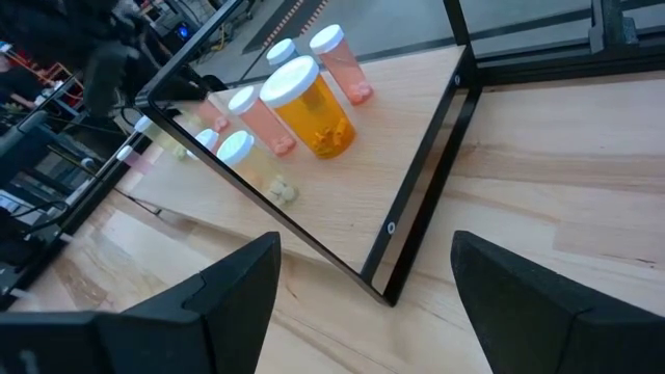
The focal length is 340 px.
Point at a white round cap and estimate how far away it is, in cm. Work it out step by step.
Pixel: (283, 50)
Edge pixels: (268, 62), (292, 41)
Apparent size = √((292 − 268)² + (62 − 41)²) = 32 px
Actual size ≈ 2.4 cm
Distance from the camera = focal length × actual size / apparent size = 340 × 2.4 / 32 = 25.5 cm
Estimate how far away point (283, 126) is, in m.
0.258
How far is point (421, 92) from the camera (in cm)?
22.9
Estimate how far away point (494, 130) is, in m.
0.254
